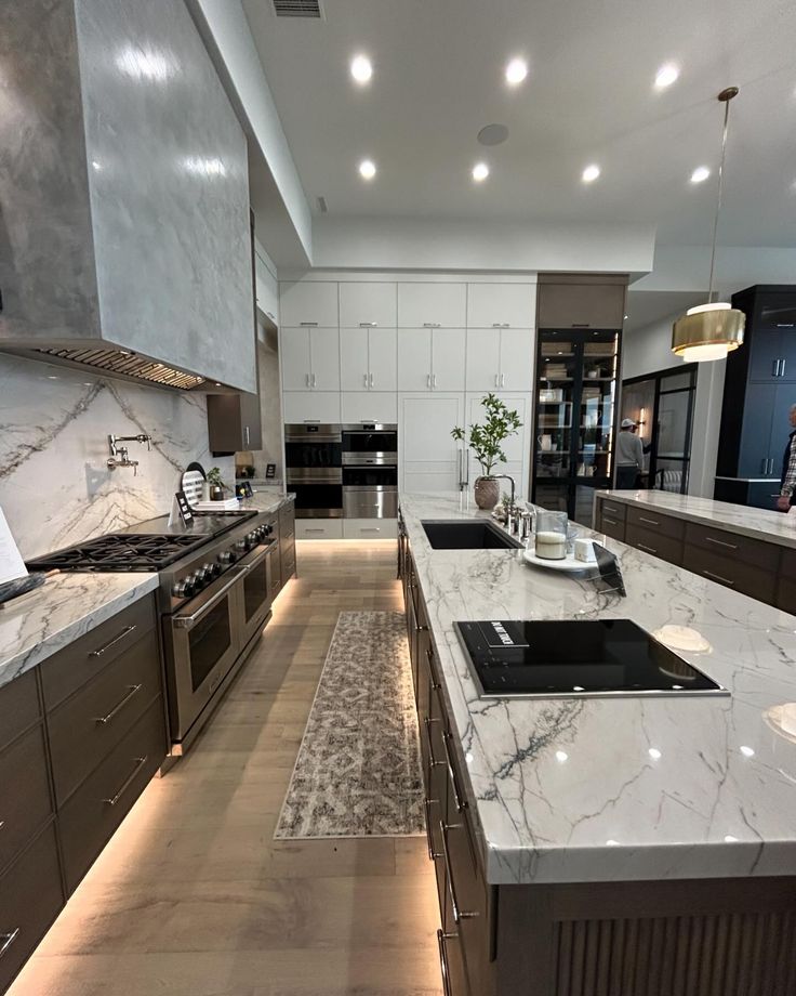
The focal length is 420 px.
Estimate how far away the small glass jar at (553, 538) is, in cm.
155.5
